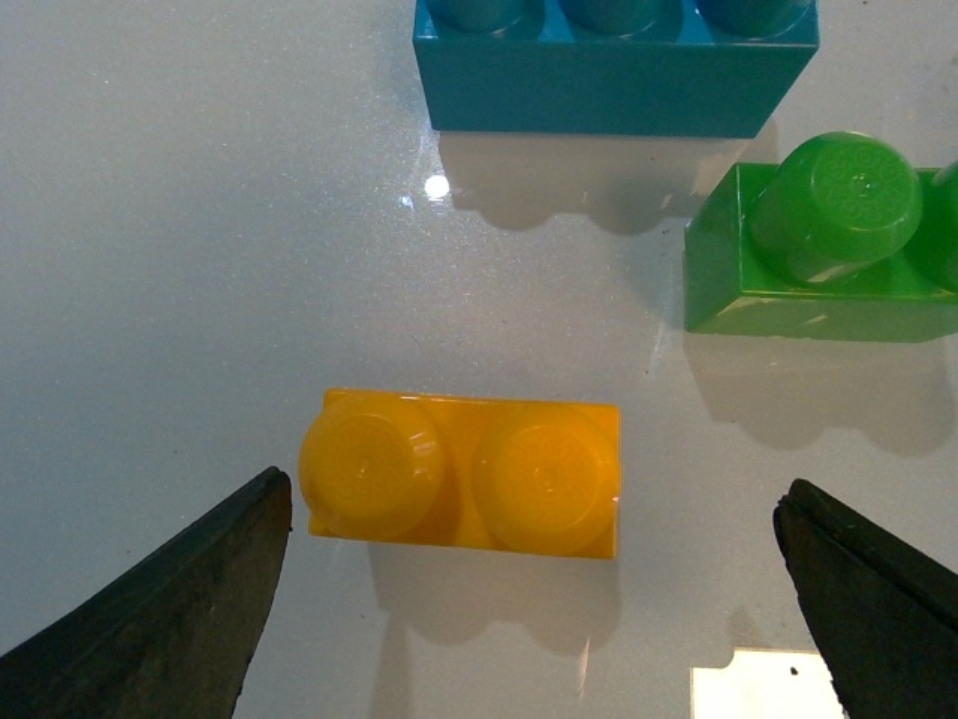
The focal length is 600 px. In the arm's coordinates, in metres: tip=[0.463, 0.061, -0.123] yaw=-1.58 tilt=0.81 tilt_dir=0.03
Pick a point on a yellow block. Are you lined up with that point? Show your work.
Yellow block: at (514, 475)
Going straight down, the gripper lands at: (529, 493)
Offset right in the image: about -0.003 m
Offset up in the image: about 0.003 m
Image right, in the arm's axes = (cos(yaw), sin(yaw)) = (cos(-1.58), sin(-1.58)) = (-0.009, -1.000)
Image up, in the arm's axes = (-sin(yaw), cos(yaw)) = (1.000, -0.009)
Move = offset right * image right + offset up * image up = -0.003 * (-0.009, -1.000) + 0.003 * (1.000, -0.009) = (0.003, 0.003) m
Goal = tip + move = (0.463, 0.061) + (0.003, 0.003) = (0.466, 0.064) m
Distance to move = sqrt(0.003^2 + 0.003^2) = 0.004 m
Lined up (within 0.02 m)? 0.004 < 0.02, so yes
